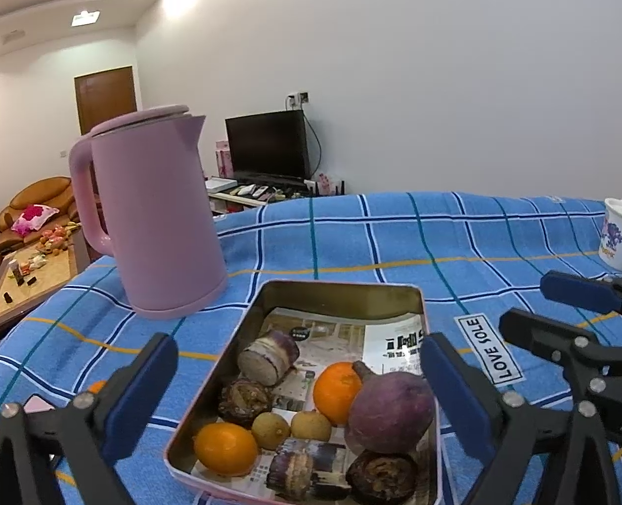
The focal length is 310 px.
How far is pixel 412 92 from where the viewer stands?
131.1cm

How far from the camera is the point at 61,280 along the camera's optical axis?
41.28 inches

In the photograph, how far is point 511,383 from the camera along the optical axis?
196 millimetres

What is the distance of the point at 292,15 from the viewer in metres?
1.513

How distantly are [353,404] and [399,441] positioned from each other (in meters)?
0.034

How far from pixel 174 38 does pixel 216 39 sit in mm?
882

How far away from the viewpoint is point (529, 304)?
27.6cm

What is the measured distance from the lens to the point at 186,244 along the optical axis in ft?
1.006

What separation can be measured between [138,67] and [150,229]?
445.2 centimetres

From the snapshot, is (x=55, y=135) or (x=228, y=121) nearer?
(x=228, y=121)

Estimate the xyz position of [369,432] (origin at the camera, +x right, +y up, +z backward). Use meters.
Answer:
(0.031, -0.092, -0.134)

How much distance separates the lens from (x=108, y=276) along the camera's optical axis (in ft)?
1.172

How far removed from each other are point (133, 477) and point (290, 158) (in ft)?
6.086

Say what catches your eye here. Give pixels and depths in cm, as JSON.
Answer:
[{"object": "pink tin", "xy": [431, 412], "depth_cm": 14.1}, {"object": "purple sweet potato", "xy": [390, 411], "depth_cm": 13.3}]

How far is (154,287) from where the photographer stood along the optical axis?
0.990 ft

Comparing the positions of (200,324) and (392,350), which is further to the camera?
(200,324)

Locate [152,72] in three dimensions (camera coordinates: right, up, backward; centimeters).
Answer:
(-196.5, 226.6, -291.8)

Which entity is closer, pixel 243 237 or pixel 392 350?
pixel 392 350
